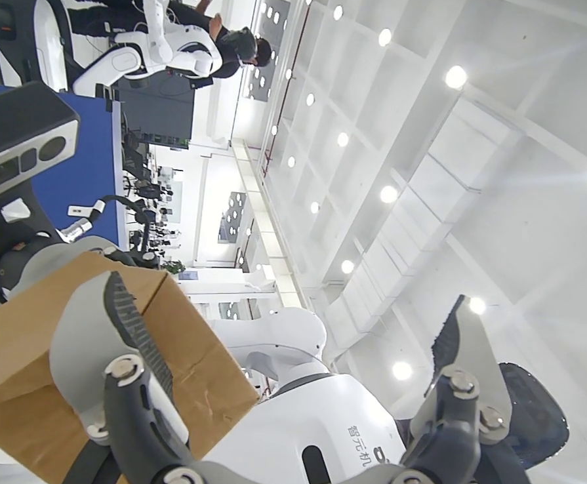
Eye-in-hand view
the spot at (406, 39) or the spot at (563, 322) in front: The spot at (563, 322).
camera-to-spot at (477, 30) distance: 20.5 feet.
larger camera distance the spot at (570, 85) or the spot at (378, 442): The spot at (570, 85).
